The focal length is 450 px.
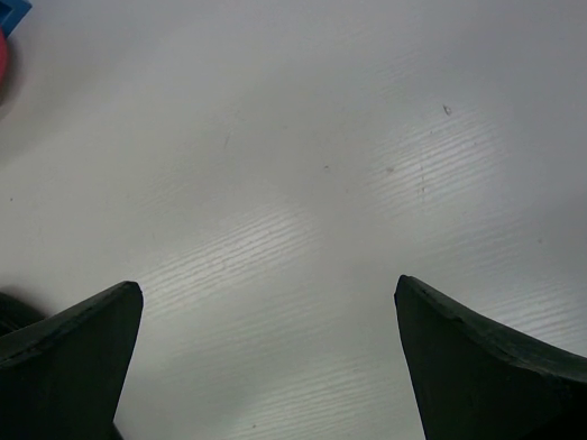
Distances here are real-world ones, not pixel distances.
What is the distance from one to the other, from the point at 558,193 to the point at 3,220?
1.462ft

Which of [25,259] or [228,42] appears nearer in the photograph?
[228,42]

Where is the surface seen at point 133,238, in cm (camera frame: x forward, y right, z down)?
(36.0, -13.2, 1.5)

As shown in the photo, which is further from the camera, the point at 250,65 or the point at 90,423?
the point at 250,65

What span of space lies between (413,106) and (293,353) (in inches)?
7.76

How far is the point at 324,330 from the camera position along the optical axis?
1.056ft

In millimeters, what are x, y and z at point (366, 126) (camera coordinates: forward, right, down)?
(320, 52, -67)

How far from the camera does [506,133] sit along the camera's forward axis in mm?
299

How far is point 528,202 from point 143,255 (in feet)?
0.942

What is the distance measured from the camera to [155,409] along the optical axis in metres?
0.351

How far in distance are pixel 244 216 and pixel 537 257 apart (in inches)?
8.06

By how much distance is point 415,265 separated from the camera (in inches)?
12.16

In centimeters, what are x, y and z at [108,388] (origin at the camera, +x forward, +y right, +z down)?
(11.8, -5.1, 4.6)

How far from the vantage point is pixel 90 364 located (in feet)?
0.353

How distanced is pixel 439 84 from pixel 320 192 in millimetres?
111

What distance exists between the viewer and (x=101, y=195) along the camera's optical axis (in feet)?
1.210

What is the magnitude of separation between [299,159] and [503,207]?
0.144 m

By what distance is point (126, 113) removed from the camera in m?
0.366

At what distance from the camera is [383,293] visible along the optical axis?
0.314 metres

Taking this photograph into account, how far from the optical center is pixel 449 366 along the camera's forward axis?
10.3 centimetres

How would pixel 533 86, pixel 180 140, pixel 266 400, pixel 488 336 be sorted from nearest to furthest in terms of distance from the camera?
pixel 488 336, pixel 533 86, pixel 266 400, pixel 180 140

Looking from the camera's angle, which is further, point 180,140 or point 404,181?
point 180,140

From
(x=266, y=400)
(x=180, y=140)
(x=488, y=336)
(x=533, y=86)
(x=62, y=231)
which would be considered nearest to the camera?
(x=488, y=336)
